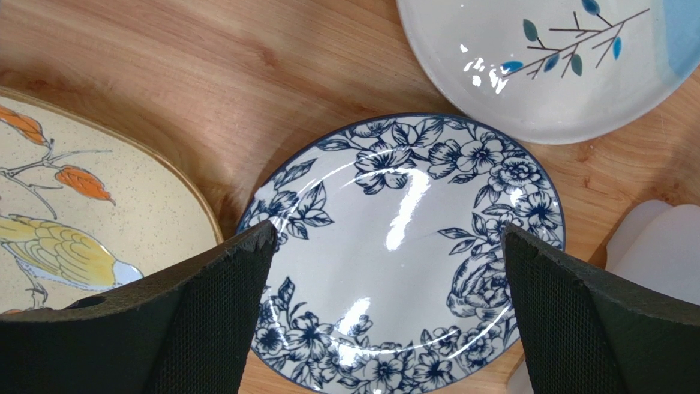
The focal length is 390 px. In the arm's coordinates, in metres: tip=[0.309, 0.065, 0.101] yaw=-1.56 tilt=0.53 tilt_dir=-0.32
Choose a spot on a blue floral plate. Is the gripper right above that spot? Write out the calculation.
Blue floral plate: pixel (406, 250)
Spot straight below the gripper: (362, 163)
Gap right in the picture ≈ 0.029 m
Gap up in the picture ≈ -0.064 m
Picture right, in the arm's axes = (cos(yaw), sin(yaw)) = (cos(-1.56), sin(-1.56)) = (0.011, -1.000)
Picture up, in the arm's axes = (-sin(yaw), cos(yaw)) = (1.000, 0.011)
Move = gap right * picture right + gap up * picture up = 0.029 * (0.011, -1.000) + (-0.064) * (1.000, 0.011) = (-0.064, -0.030) m
New position = tip + move = (0.309, 0.065) + (-0.064, -0.030) = (0.245, 0.035) m
Distance to move = sqrt((-0.064)^2 + (-0.030)^2) = 0.071 m
Lined up (within 0.02 m)? 0.071 >= 0.02, so no
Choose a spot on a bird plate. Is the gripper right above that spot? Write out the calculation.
Bird plate: pixel (71, 213)
Spot straight below the gripper: (362, 163)
Gap right in the picture ≈ -0.157 m
Gap up in the picture ≈ -0.021 m
Picture right, in the arm's axes = (cos(yaw), sin(yaw)) = (cos(-1.56), sin(-1.56)) = (0.011, -1.000)
Picture up, in the arm's axes = (-sin(yaw), cos(yaw)) = (1.000, 0.011)
Move = gap right * picture right + gap up * picture up = -0.157 * (0.011, -1.000) + (-0.021) * (1.000, 0.011) = (-0.023, 0.157) m
New position = tip + move = (0.309, 0.065) + (-0.023, 0.157) = (0.286, 0.222) m
Distance to move = sqrt((-0.023)^2 + 0.157^2) = 0.159 m
Lined up (within 0.02 m)? 0.159 >= 0.02, so no
